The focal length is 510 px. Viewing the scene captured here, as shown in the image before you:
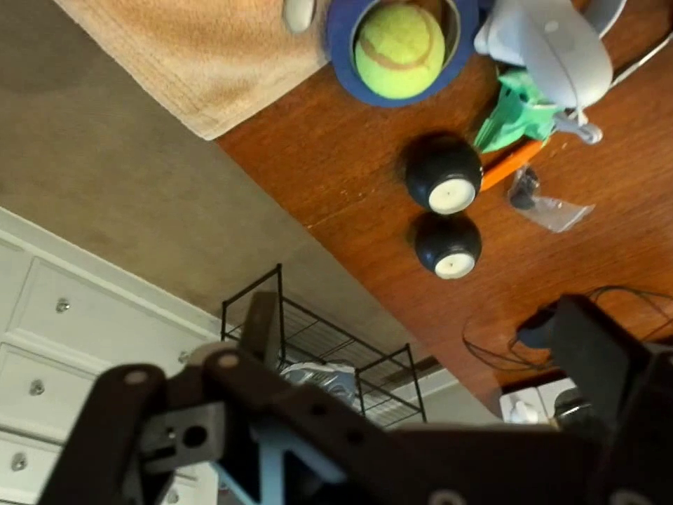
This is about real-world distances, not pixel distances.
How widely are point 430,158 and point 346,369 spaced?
1.363 metres

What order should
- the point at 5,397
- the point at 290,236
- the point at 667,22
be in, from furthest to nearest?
the point at 290,236 > the point at 5,397 > the point at 667,22

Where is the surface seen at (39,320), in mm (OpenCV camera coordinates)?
(-805, 184, 1365)

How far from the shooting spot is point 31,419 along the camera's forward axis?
1.225m

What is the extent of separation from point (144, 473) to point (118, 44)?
1.158ft

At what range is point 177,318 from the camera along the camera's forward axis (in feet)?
5.814

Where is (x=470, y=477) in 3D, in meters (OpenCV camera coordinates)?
(0.021, 0.036, 0.082)

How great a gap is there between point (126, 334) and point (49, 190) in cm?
48.2

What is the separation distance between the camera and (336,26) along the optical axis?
1.166 feet

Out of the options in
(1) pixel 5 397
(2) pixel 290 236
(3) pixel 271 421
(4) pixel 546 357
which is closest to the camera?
(3) pixel 271 421

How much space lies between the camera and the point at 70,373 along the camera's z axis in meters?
1.363

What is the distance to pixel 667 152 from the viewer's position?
0.507 m

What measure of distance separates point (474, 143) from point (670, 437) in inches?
15.71

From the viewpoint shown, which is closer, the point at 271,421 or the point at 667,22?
the point at 271,421

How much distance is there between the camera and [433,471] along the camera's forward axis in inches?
2.94

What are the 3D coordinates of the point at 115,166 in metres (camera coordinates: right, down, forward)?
(-0.610, -0.237, 1.396)

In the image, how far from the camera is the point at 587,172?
20.38 inches

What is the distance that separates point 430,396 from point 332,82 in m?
2.223

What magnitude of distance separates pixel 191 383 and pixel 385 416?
2.392m

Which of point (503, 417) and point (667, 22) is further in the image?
point (503, 417)

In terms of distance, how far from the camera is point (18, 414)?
1.206m

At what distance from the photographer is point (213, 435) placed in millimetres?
114

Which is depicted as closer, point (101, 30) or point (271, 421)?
point (271, 421)
